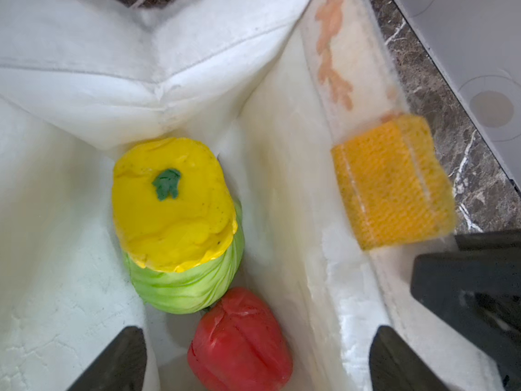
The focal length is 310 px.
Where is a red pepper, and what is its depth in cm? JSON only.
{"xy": [240, 363], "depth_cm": 20.7}
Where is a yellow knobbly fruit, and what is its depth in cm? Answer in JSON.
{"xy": [176, 225], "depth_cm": 13.5}
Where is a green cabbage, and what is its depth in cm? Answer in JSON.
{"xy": [176, 292], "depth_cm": 18.9}
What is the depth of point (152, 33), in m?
0.083
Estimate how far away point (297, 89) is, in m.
0.131
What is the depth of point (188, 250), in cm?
13.9
